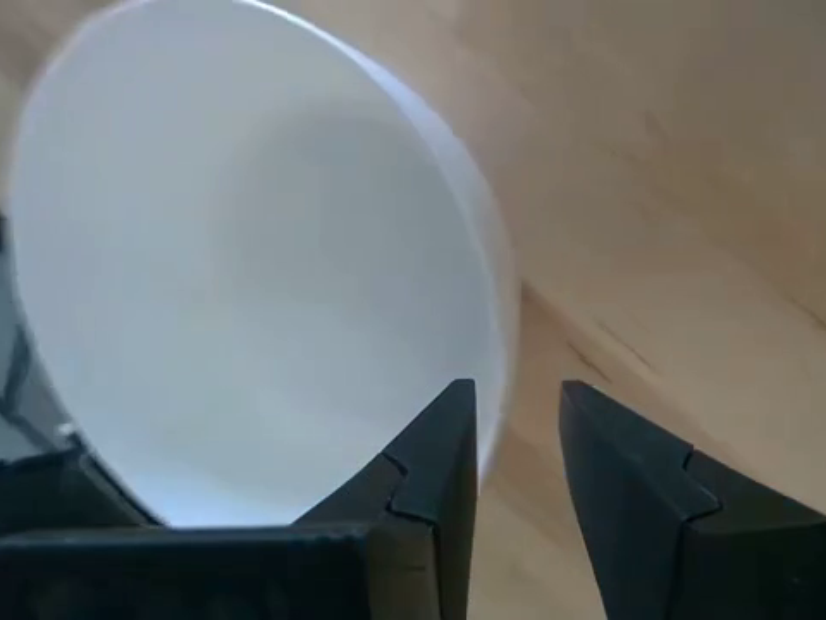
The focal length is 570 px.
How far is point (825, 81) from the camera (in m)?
0.135
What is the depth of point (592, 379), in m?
0.178
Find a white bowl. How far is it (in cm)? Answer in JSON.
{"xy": [267, 285], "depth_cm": 20.6}
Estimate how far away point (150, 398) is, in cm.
18.9
